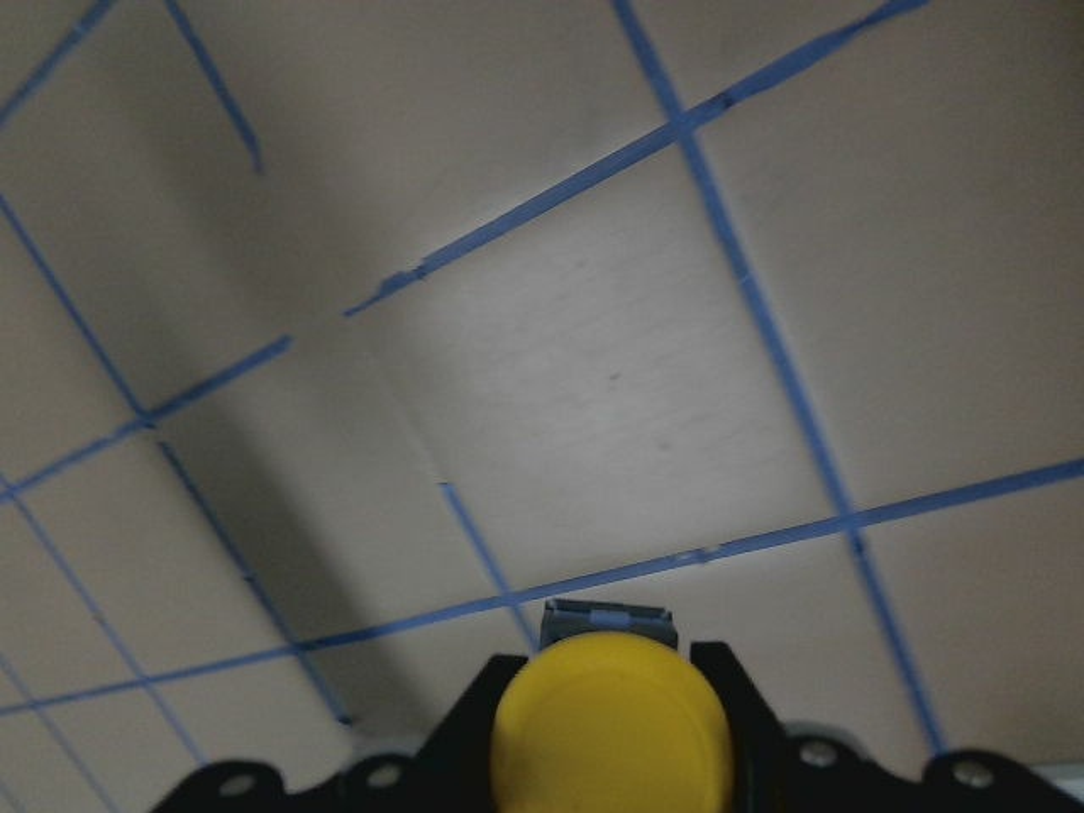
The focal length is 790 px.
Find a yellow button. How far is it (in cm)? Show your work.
Pixel: (612, 724)
Opposite edges: (495, 722), (725, 722)
Size in the image = 725 - 495 = 230 px
Actual size: about 3.8 cm
Distance from the camera = focal length * actual size / size in the image = 790 * 3.8 / 230 = 13.1 cm
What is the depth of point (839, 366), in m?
0.42
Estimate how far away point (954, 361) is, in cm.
39.9
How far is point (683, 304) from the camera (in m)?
0.44
